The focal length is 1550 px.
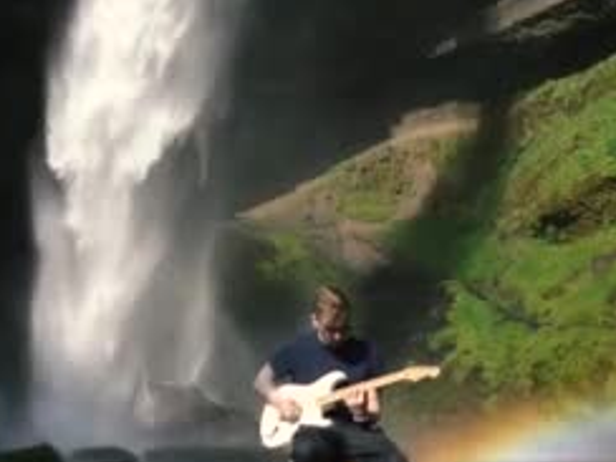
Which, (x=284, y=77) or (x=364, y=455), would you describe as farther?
(x=284, y=77)

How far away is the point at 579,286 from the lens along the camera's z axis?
36.2m

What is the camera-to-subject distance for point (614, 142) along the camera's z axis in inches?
1528

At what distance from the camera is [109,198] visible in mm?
43598

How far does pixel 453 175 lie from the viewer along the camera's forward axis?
148 ft

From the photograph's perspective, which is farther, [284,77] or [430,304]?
[284,77]

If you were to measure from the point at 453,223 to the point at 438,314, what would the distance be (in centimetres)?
537

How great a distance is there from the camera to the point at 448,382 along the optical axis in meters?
34.0

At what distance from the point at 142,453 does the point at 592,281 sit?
36.6ft

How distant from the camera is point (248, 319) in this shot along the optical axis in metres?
41.8

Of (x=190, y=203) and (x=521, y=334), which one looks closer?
(x=521, y=334)

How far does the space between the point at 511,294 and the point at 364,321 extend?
4.25 m

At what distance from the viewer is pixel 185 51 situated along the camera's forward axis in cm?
4659

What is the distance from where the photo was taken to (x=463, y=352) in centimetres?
3540

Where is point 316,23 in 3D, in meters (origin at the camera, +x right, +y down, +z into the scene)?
(0.29, -6.73, 50.15)

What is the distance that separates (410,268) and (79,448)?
11.7 meters

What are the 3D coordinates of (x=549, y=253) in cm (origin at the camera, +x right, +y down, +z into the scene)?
(606, 57, 3875)

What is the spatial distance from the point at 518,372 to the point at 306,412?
79.4 feet

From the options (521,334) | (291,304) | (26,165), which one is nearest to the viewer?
(521,334)

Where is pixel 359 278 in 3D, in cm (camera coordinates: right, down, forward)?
(143, 132, 4257)

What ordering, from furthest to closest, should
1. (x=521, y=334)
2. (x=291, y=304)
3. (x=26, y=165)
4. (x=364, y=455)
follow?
(x=26, y=165), (x=291, y=304), (x=521, y=334), (x=364, y=455)

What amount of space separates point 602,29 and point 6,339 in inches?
748

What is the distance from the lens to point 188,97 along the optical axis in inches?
1829
